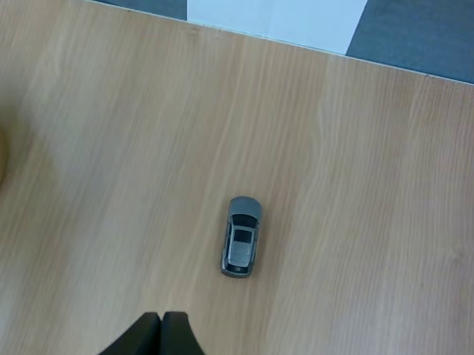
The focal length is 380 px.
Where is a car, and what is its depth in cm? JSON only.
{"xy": [242, 221], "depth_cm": 30.8}
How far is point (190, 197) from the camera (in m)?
0.331
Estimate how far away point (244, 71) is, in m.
0.356
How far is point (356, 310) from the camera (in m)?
0.308
